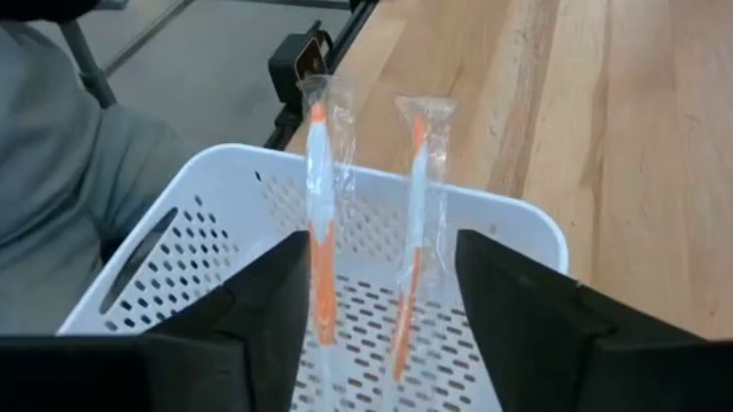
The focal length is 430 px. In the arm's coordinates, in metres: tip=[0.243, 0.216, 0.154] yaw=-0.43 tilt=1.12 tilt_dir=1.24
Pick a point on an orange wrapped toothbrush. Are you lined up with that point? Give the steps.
Orange wrapped toothbrush: at (321, 232)
Spot straight below the gripper: (421, 409)
Offset right in the image: about -0.035 m
Offset up in the image: about 0.060 m
Image right, in the arm's axes = (cos(yaw), sin(yaw)) = (cos(-0.43), sin(-0.43)) = (0.909, -0.417)
Image up, in the arm's axes = (-sin(yaw), cos(yaw)) = (0.417, 0.909)
Move = offset right * image right + offset up * image up = -0.035 * (0.909, -0.417) + 0.060 * (0.417, 0.909) = (-0.007, 0.069) m
New position = tip + move = (0.243, 0.216) + (-0.007, 0.069) = (0.236, 0.285) m
Distance to move = sqrt((-0.007)^2 + 0.069^2) = 0.069 m
Lined up (within 0.02 m)? 0.069 >= 0.02, so no
